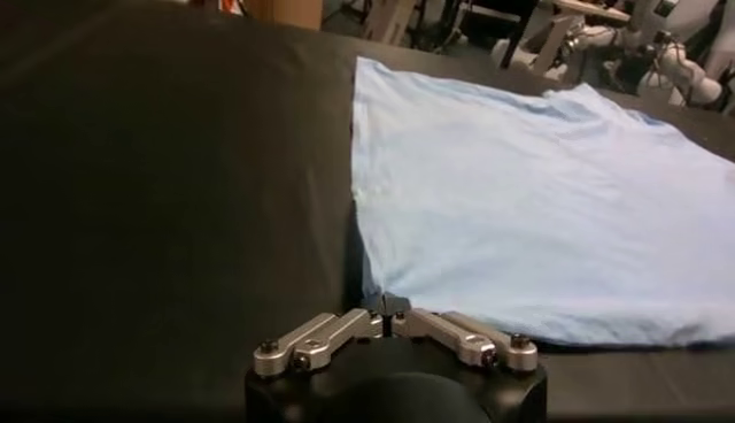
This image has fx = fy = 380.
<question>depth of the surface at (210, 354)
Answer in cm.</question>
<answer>around 20.8 cm</answer>
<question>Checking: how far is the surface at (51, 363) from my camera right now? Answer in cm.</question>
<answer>around 18.8 cm</answer>
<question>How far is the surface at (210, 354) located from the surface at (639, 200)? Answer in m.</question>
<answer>around 0.449 m</answer>
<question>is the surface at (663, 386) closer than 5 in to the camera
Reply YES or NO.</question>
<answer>NO</answer>
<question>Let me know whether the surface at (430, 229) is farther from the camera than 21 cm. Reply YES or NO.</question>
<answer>YES</answer>
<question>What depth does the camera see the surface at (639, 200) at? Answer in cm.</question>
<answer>around 41.4 cm</answer>
